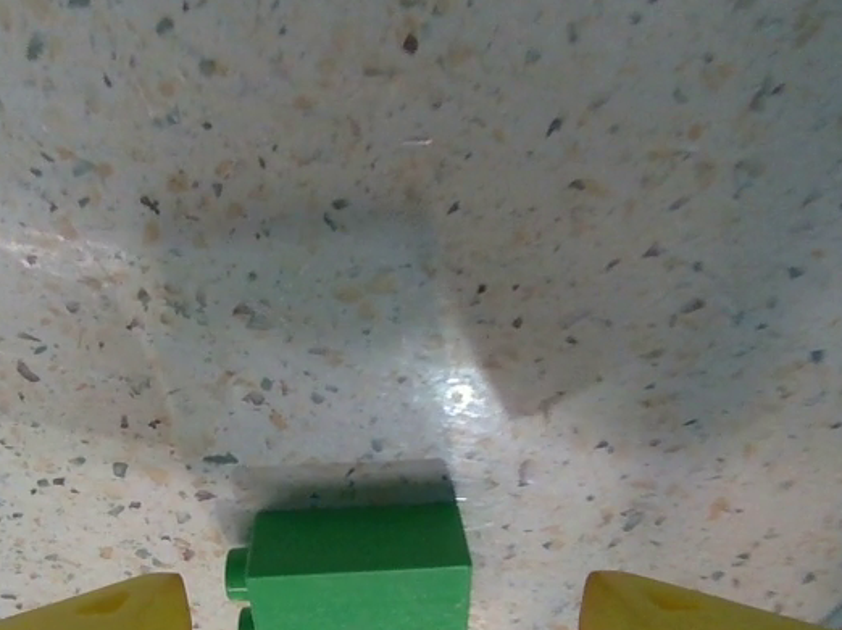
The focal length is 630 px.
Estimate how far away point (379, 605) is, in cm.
11.0
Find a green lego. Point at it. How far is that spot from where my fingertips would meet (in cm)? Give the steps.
Where the fingertips would meet: at (384, 604), depth ≈ 9.3 cm
Green lego: at (357, 593), depth ≈ 10.8 cm
Forward = object depth - fingertip depth = 10.8 - 9.3 = 1.5 cm
Right of the fingertips ≈ -0.4 cm
Down from the fingertips ≈ 0.4 cm
Distance = √(forward² + right² + down²) = √(1.5² + (-0.4)² + 0.4²) = 1.6 cm
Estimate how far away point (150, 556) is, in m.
0.122
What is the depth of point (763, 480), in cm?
12.0
